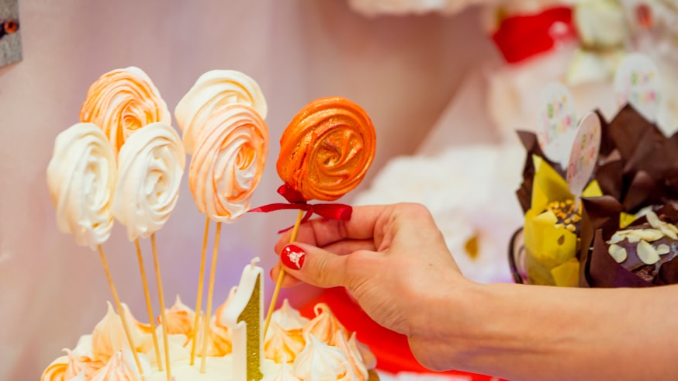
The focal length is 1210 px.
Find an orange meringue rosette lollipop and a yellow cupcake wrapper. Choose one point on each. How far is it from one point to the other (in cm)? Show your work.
Orange meringue rosette lollipop: at (322, 161), depth ≈ 73.9 cm
Yellow cupcake wrapper: at (548, 234), depth ≈ 80.2 cm
Gap in the image plane ≈ 15.5 cm
Depth gap = 80.2 - 73.9 = 6.3 cm
Total distance = √(gap in the image plane² + depth gap²) = √(15.5² + 6.3²) = 16.7 cm
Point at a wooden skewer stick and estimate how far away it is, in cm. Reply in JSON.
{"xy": [211, 296], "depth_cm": 73.9}
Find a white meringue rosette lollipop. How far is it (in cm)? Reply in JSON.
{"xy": [83, 183], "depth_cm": 64.3}
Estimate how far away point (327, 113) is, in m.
0.724
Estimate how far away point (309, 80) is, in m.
1.077
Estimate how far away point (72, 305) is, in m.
0.877
